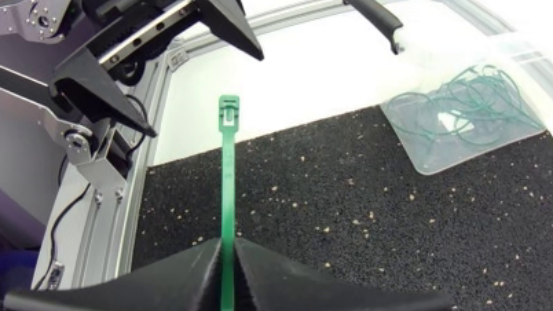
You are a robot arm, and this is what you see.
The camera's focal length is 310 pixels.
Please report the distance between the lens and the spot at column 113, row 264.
32.0 cm.

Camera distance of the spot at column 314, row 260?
30.1 cm.

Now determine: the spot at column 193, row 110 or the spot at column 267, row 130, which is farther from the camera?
The spot at column 193, row 110.

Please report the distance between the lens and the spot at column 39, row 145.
127.0 cm.

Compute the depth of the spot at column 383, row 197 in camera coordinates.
32.9 cm.

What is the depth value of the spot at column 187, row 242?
34.9 cm.

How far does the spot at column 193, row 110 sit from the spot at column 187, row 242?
27.1 cm.

